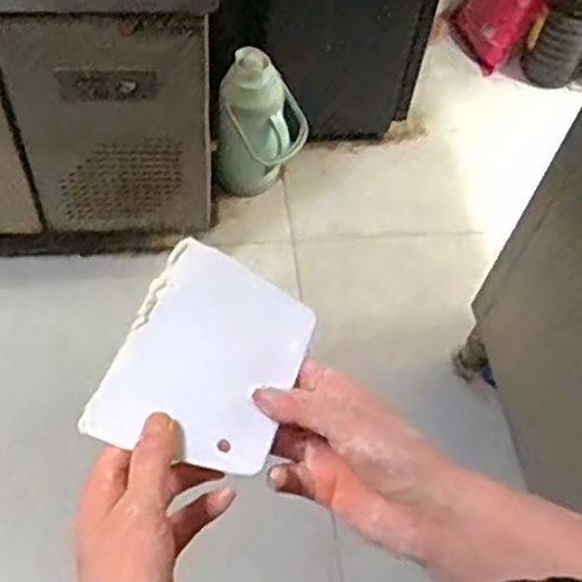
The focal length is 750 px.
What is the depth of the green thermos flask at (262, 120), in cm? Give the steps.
Edge pixels: (254, 46), (248, 196)
Actual span: about 33.4 cm
Span in the image = sqrt((254 - 248)^2 + (196 - 46)^2) = 150 px
Distance = focal length * actual span / span in the image = 750 * 33.4 / 150 = 167.0 cm
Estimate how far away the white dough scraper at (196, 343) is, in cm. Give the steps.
Edge pixels: (218, 249), (120, 449)
Actual span: about 12.5 cm
Span in the image = sqrt((218 - 120)^2 + (449 - 249)^2) = 223 px
Distance = focal length * actual span / span in the image = 750 * 12.5 / 223 = 42.0 cm
